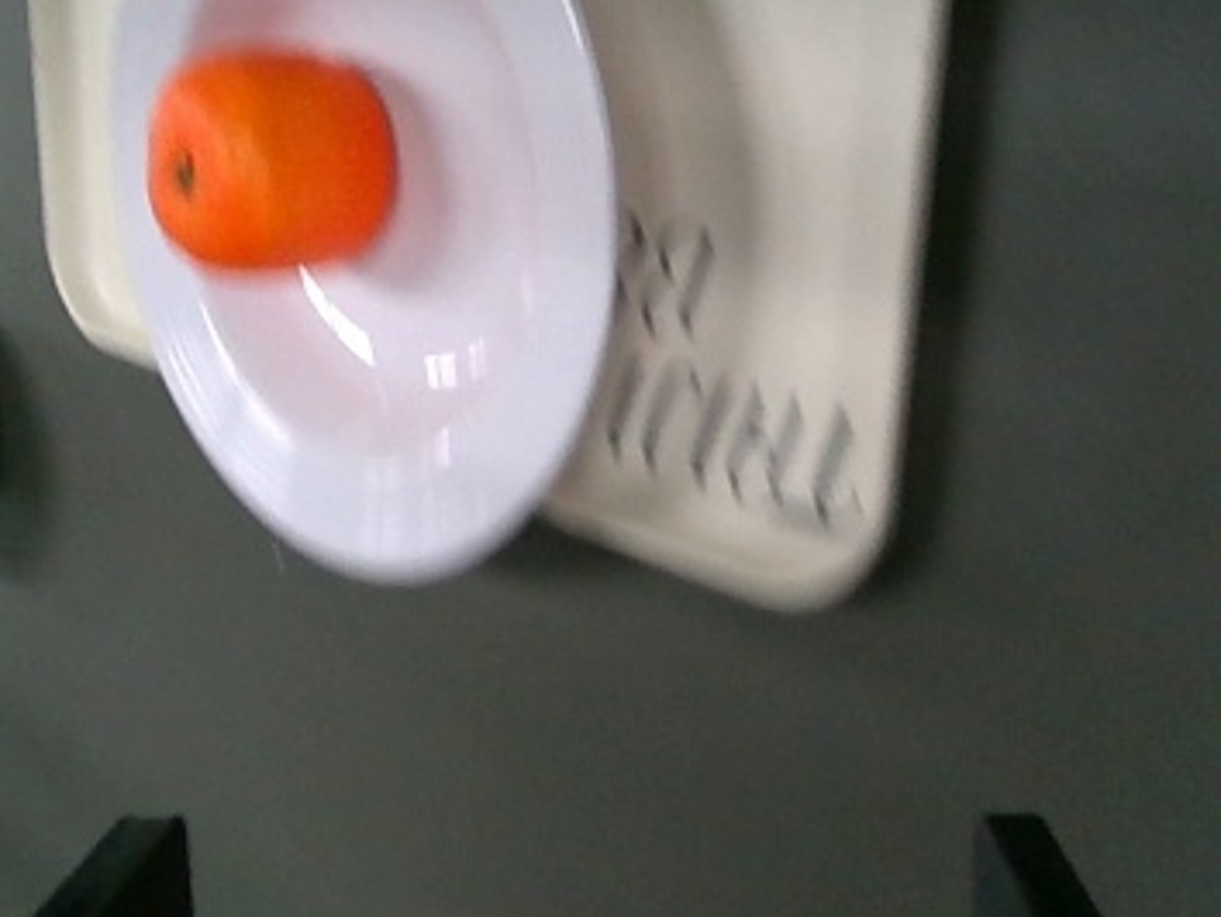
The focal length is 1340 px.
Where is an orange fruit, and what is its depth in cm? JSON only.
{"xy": [270, 143], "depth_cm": 36.3}
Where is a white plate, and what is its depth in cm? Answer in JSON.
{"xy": [384, 401], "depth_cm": 41.2}
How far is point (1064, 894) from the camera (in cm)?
12.8
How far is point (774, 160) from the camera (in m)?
0.318
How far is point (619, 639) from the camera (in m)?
0.387
